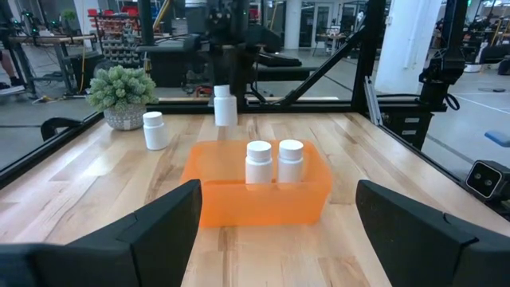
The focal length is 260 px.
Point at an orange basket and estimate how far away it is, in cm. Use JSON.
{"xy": [240, 203], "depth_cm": 32.8}
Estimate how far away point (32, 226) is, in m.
0.346
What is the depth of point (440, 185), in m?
0.444
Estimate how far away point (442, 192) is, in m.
0.427
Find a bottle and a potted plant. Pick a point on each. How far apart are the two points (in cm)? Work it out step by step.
Bottle: pixel (259, 160), depth: about 36.7 cm
Potted plant: pixel (123, 87), depth: about 59.4 cm
Gap in the image plane: about 35.1 cm
Depth gap = 59.4 - 36.7 = 22.7 cm
Distance = sqrt(gap in the image plane^2 + depth gap^2) = sqrt(35.1^2 + 22.7^2) = 41.8 cm
